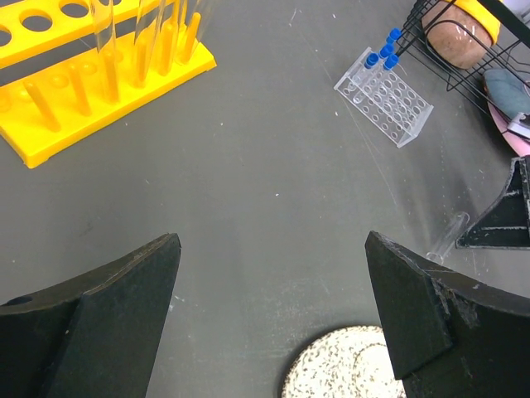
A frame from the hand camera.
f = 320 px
Taking leftward in the camera view as positive, is the sideways position of the round speckled disc near (346, 364) minus that of the gripper negative or positive?

Negative.

If the image's left-right axis were kept as is, which side of the test tube near (455, 228) would the round speckled disc near (346, 364) be on: left or right?

Left.

If the robot turns its camera a little to the left, does the test tube near (455, 228) move toward the middle of the view?

No.

